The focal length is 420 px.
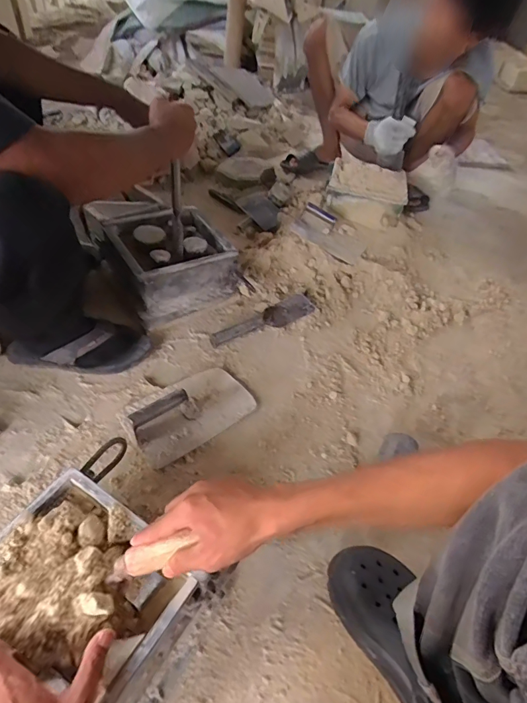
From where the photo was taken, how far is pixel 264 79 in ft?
6.459

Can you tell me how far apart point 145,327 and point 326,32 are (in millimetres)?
1003

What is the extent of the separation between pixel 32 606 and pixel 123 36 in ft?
8.513

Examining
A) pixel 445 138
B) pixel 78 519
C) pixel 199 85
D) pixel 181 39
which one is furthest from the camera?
pixel 181 39

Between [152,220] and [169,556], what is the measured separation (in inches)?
30.72

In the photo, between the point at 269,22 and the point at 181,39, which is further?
the point at 181,39

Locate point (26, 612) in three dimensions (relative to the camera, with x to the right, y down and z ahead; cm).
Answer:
(-23.7, 26.1, 41.7)

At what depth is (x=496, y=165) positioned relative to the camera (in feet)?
6.469

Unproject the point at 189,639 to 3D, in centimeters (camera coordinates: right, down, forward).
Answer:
(-9.4, 36.8, 53.5)

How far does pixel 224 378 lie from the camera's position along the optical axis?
831 millimetres

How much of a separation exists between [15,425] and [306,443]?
520 millimetres

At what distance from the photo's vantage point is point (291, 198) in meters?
1.297

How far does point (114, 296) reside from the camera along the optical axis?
975 mm

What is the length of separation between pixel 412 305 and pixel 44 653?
0.966 metres

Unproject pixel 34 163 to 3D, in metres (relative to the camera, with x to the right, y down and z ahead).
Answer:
(-0.262, -0.215, 0.477)

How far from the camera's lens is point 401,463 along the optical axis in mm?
384

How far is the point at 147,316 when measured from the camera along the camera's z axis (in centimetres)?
91.7

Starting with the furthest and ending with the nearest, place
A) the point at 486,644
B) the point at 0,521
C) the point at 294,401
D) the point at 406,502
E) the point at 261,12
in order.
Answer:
the point at 261,12 > the point at 294,401 > the point at 0,521 > the point at 406,502 > the point at 486,644

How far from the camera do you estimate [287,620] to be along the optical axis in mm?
569

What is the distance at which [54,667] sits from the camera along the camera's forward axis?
417 millimetres

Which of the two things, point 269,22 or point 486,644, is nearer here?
point 486,644

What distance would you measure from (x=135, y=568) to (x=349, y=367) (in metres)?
0.630
